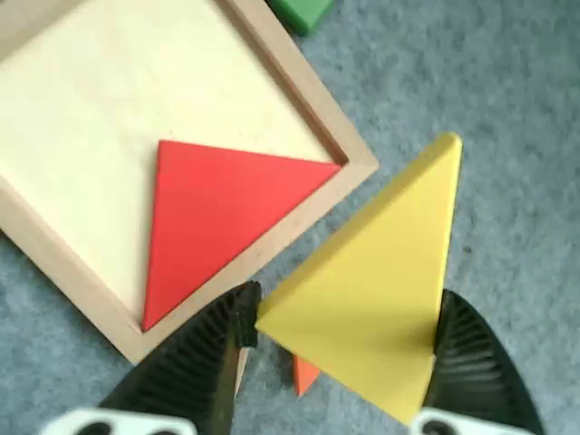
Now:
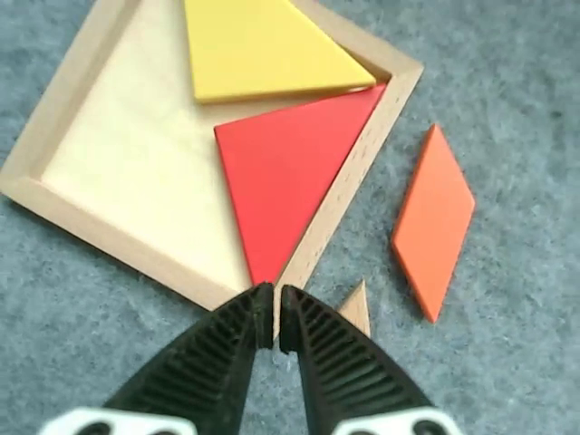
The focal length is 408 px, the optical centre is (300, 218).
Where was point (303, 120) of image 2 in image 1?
[252, 169]
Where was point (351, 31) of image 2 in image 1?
[329, 104]
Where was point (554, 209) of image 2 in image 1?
hidden
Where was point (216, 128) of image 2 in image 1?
[162, 141]
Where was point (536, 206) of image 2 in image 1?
hidden
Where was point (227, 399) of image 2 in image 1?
on the gripper
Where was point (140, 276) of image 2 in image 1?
[23, 256]
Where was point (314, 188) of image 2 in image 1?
[238, 236]
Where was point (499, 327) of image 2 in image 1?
[352, 414]
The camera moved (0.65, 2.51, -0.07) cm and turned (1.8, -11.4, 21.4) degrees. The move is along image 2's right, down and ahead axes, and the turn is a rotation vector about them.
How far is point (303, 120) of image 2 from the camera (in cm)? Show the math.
Match in image 1: (252, 169)
Lens distortion: small
Without the rotation = (252, 169) rotated by (-1.8, 11.4, -21.4) degrees = (320, 188)
Shift in y = 188 - 120 = 68 px
Pixels from centre = 188 - 218 = -30 px
Depth = (focal length * move down - pixels from centre * move ahead) / shift = (408 * 2.51 - (-30) * (-0.07)) / 68 = (1024.08 - 2.1) / 68 = 1021.98 / 68 = 15.0 cm
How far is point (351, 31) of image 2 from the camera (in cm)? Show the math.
Match in image 1: (329, 104)
Lens distortion: small
Without the rotation = (329, 104) rotated by (-1.8, 11.4, -21.4) degrees = (368, 97)
Shift in y = 97 - 31 = 66 px
Pixels from centre = 97 - 218 = -121 px
Depth = (focal length * move down - pixels from centre * move ahead) / shift = (408 * 2.51 - (-121) * (-0.07)) / 66 = (1024.08 - 8.47) / 66 = 1015.61 / 66 = 15.4 cm
